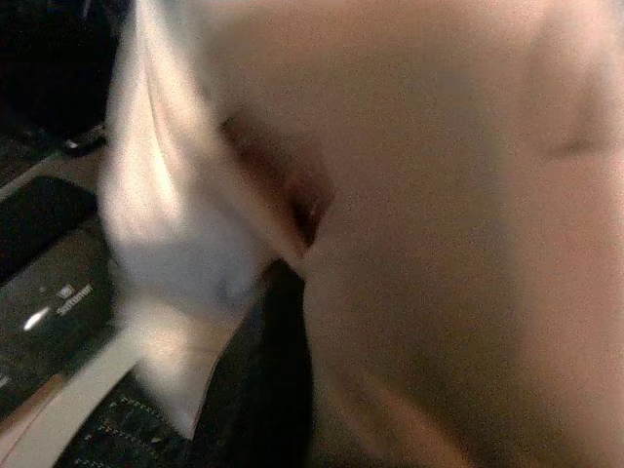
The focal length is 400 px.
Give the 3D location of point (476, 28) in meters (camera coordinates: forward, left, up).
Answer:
(0.062, -0.025, 0.032)

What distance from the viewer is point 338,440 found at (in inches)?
2.24

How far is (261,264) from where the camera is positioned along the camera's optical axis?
0.083m

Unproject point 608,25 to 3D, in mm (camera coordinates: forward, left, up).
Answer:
(53, -40, 28)

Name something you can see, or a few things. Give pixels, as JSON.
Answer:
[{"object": "white cloth", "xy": [409, 195]}]

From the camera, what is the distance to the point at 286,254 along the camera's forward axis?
76 millimetres

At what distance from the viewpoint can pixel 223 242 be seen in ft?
0.286

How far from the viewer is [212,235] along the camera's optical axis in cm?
8.8

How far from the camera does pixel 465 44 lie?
0.063 metres

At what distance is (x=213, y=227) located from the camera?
86mm

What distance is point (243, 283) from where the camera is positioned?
0.092 metres
